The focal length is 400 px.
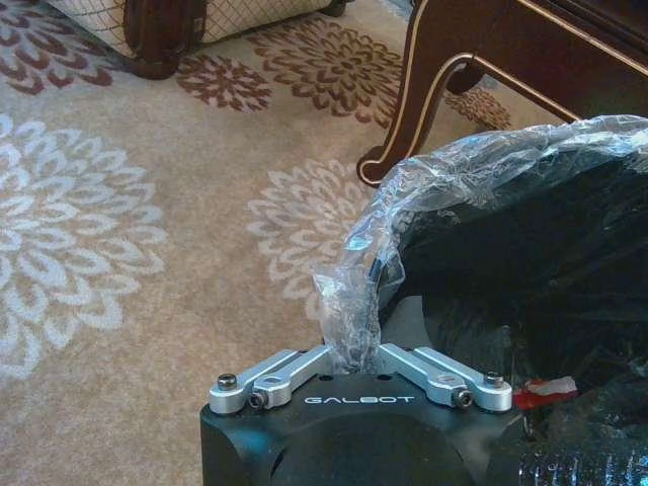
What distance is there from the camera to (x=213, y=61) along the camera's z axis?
95.5cm

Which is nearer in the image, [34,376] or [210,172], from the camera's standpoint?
[34,376]

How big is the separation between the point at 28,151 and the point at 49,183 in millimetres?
77

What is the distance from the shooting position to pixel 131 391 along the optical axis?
18.19 inches

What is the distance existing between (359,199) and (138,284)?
17.72 inches

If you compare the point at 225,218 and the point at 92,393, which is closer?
the point at 92,393

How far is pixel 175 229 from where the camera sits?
62.2cm

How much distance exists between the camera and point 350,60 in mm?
1213

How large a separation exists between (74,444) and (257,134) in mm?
628

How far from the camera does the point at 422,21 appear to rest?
0.634 metres

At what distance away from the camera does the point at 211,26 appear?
878 millimetres

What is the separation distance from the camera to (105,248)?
56.2 centimetres

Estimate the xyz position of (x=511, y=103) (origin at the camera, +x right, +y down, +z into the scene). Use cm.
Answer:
(67.0, -53.5, 145.6)

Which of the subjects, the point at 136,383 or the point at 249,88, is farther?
the point at 249,88

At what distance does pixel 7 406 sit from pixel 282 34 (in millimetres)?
1109

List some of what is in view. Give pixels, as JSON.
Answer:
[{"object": "clear liner", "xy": [349, 320]}]

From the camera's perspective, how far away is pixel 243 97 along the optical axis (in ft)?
2.969

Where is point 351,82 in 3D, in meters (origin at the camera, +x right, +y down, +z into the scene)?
(0.066, -0.473, 1.126)
